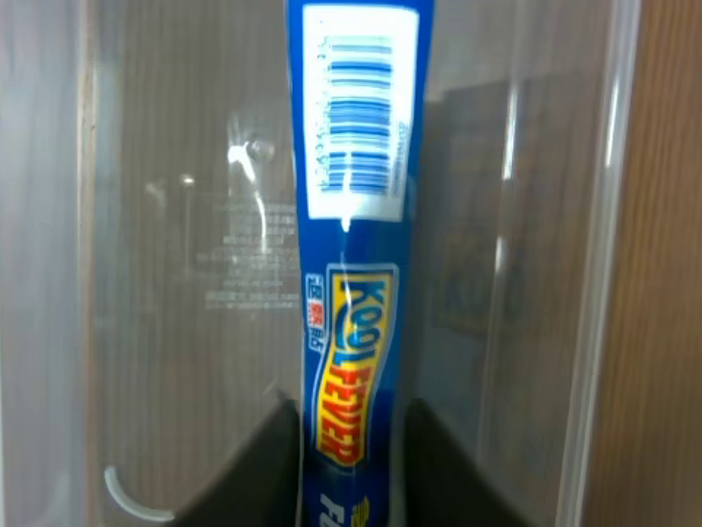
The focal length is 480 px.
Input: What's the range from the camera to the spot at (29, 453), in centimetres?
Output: 16.4
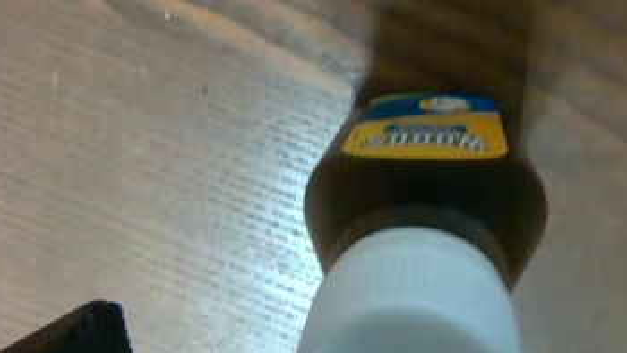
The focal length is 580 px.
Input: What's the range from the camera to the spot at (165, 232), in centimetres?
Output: 20.9
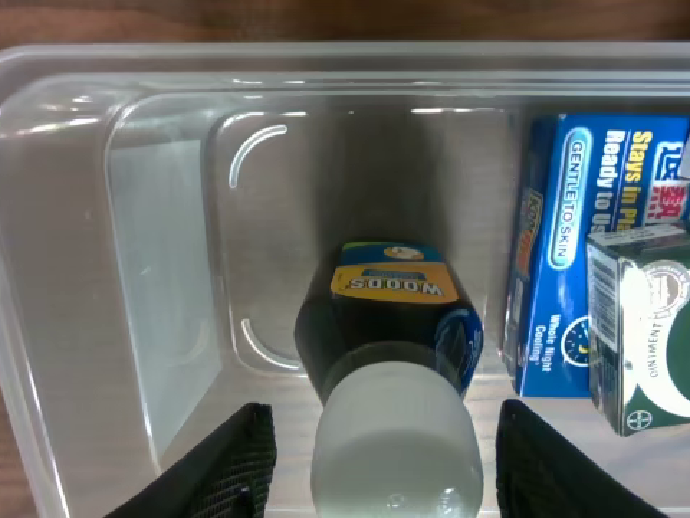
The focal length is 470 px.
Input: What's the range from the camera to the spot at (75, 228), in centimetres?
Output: 19.1
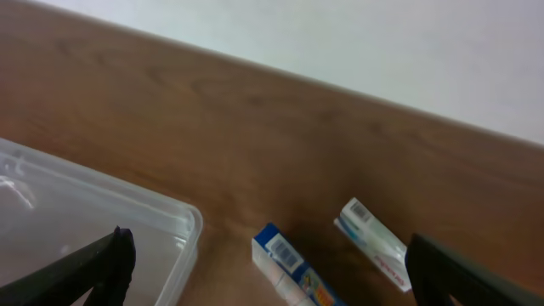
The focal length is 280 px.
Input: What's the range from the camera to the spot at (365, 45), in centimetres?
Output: 46.2
